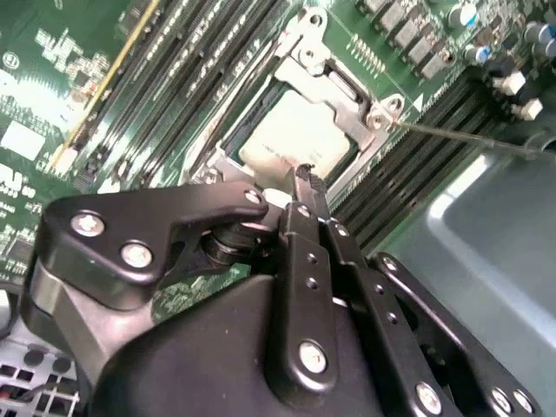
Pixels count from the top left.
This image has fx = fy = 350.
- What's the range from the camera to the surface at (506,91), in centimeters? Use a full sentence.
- The distance from the camera to the surface at (506,91) is 15.7 centimeters.
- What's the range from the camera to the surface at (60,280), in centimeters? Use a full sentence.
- The distance from the camera to the surface at (60,280) is 6.8 centimeters.
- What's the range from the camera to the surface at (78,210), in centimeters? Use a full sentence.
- The distance from the camera to the surface at (78,210) is 7.3 centimeters.
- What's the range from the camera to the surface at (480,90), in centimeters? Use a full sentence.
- The distance from the camera to the surface at (480,90) is 16.6 centimeters.
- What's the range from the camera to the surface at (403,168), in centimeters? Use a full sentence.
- The distance from the camera to the surface at (403,168) is 18.3 centimeters.
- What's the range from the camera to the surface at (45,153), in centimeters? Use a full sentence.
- The distance from the camera to the surface at (45,153) is 14.7 centimeters.
